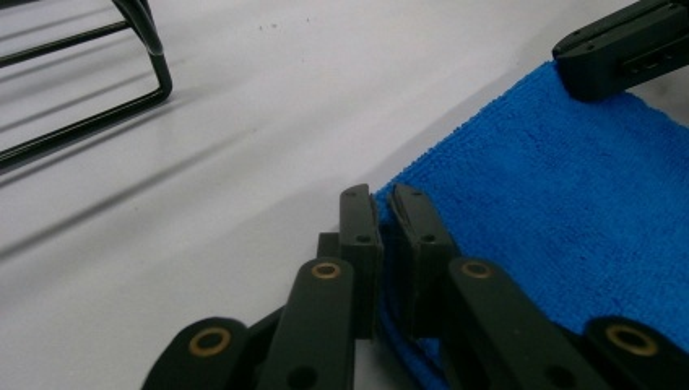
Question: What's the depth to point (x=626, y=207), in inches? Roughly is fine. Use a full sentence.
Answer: From the viewpoint of this photo, point (x=626, y=207) is 5 in away.

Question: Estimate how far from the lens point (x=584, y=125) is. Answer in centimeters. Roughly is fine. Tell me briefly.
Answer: Looking through the camera, point (x=584, y=125) is about 13 cm away.

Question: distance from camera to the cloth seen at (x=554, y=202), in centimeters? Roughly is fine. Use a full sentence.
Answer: The camera is separated from the cloth seen at (x=554, y=202) by 11 cm.

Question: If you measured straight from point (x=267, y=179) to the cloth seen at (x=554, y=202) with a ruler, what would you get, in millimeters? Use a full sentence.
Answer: The segment joining point (x=267, y=179) and the cloth seen at (x=554, y=202) has a length of 93 mm.

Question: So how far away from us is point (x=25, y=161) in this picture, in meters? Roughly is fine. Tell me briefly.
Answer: Point (x=25, y=161) is at a depth of 0.10 m.

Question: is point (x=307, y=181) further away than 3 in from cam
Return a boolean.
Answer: True

